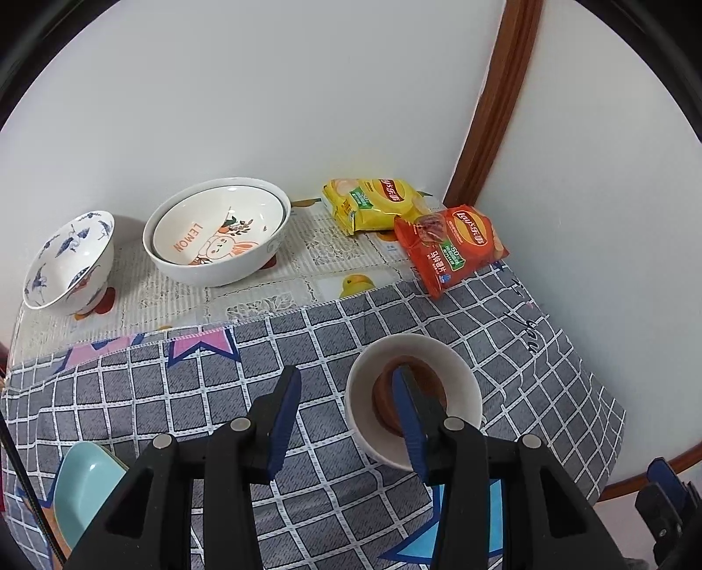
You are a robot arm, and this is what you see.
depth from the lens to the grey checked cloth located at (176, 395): 22.1 centimetres
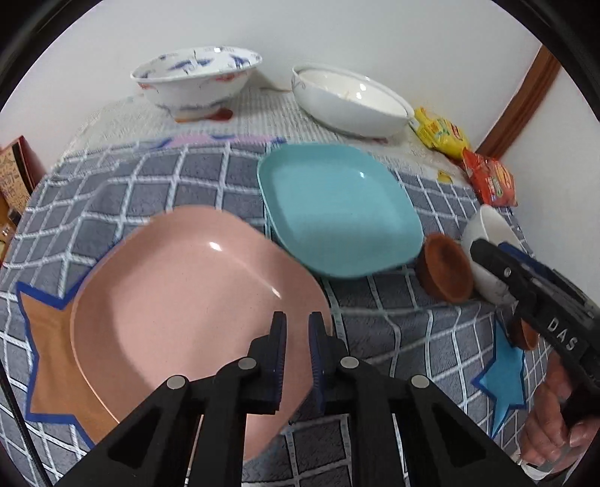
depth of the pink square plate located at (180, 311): 13.4 centimetres
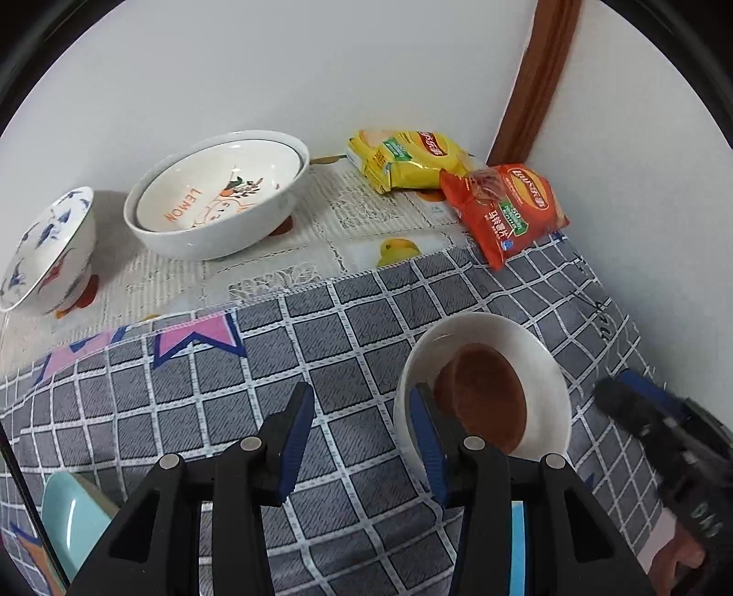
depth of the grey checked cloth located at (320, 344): 20.9 centimetres
